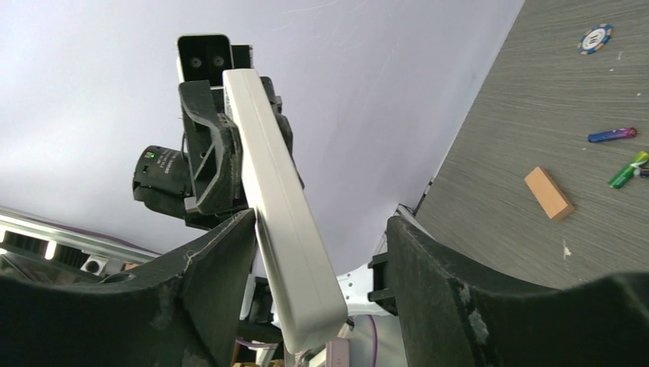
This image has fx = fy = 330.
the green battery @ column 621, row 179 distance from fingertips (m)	0.363
